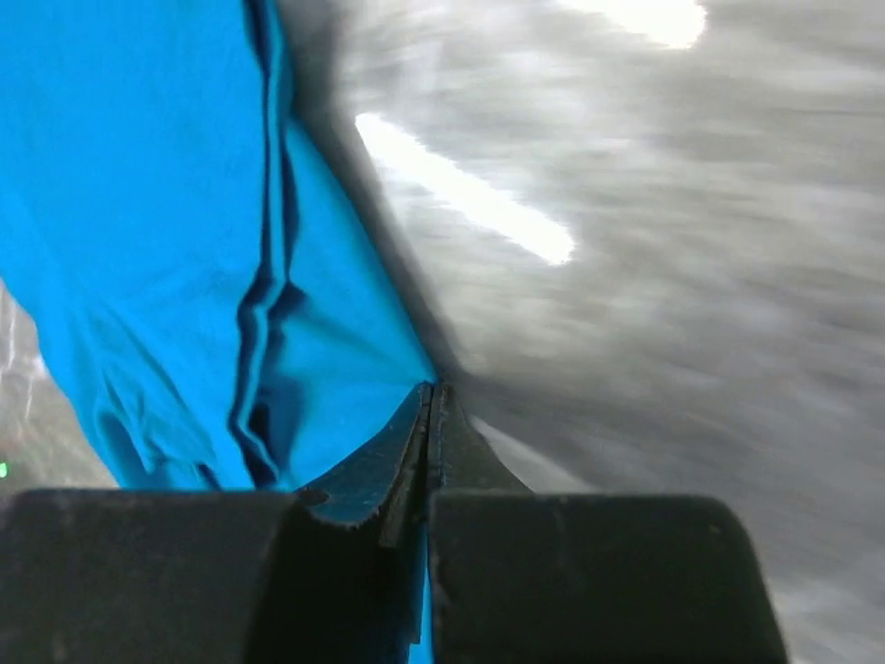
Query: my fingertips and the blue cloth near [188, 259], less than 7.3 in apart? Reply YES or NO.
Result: YES
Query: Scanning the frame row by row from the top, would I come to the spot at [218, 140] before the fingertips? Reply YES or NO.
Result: YES
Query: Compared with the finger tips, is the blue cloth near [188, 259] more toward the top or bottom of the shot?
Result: top
